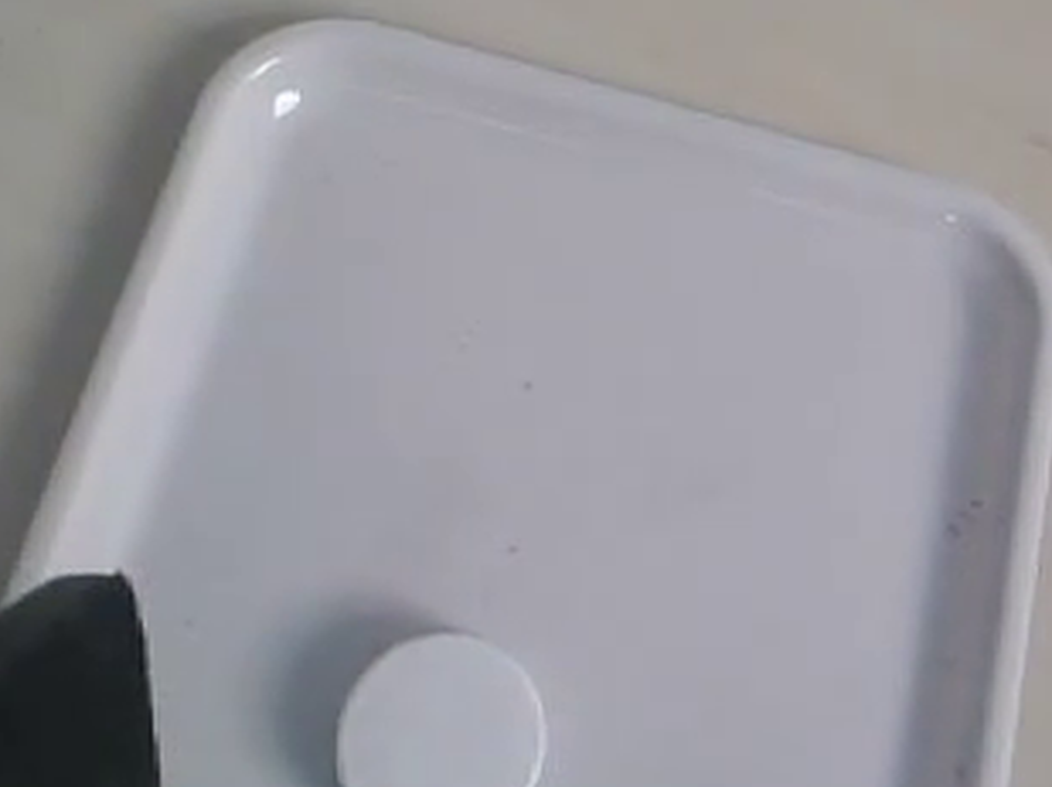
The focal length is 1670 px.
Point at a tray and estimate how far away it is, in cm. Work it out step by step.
Position in the image: (730, 499)
Edges: (28, 541), (1023, 673)
Apparent size = sqrt((1023 - 28)**2 + (673 - 541)**2) = 1004 px
True size ~ 19.6 cm
Distance = focal length * true size / apparent size = 1670 * 19.6 / 1004 = 32.6 cm
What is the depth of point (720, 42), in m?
0.387
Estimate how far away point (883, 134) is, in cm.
38.5
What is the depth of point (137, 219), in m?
0.352
